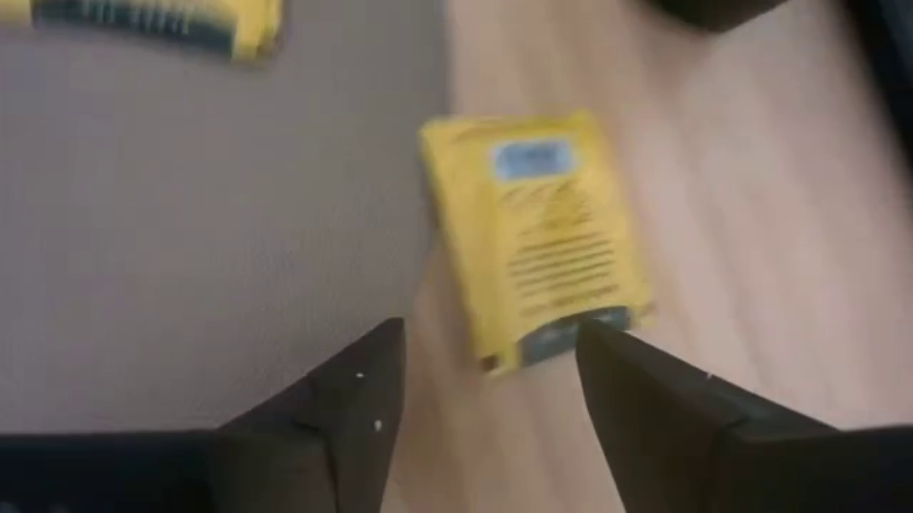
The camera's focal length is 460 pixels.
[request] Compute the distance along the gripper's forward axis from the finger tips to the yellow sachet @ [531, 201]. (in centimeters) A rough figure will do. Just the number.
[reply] 4
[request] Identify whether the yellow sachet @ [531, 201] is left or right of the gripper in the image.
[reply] right
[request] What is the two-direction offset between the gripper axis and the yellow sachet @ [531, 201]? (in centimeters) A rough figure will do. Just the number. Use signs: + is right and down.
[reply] [1, -2]
